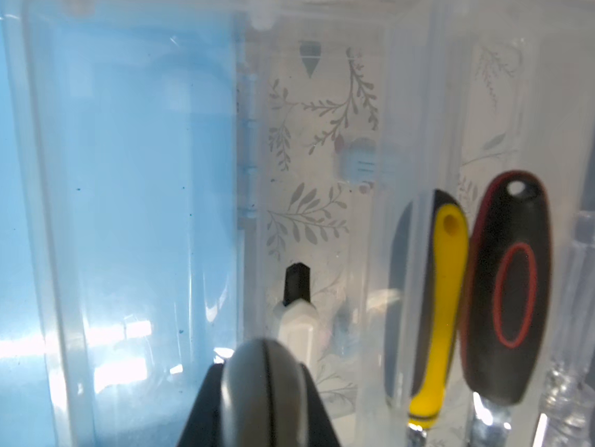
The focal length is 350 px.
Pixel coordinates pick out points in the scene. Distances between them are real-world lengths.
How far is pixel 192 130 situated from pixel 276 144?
4.9cm

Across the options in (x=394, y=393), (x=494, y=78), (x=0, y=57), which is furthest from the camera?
(x=494, y=78)

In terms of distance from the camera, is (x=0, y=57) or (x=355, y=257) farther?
(x=355, y=257)

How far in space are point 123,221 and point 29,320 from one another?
2.56 inches

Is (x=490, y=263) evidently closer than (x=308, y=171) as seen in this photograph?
Yes

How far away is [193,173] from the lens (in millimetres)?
182

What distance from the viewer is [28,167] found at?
14.9 cm

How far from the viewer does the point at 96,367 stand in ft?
0.63

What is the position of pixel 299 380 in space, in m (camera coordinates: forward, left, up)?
(0.076, 0.000, -0.030)

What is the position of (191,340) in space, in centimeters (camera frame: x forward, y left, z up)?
(21.0, 6.4, -6.4)

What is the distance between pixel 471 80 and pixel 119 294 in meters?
0.26

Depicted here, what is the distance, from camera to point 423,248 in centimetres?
9.7

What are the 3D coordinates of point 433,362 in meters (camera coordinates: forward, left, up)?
(0.108, -0.037, -0.036)

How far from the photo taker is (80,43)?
14.4 centimetres

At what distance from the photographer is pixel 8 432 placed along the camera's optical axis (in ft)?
0.59

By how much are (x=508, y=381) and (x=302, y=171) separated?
5.23 inches

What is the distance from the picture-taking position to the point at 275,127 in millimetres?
197

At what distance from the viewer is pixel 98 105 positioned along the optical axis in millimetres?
155

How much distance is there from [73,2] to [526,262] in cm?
13.8

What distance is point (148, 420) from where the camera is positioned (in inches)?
8.42

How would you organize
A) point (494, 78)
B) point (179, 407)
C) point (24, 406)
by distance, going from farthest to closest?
point (494, 78) → point (179, 407) → point (24, 406)

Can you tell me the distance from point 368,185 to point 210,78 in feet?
0.39

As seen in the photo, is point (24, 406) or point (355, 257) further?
point (355, 257)
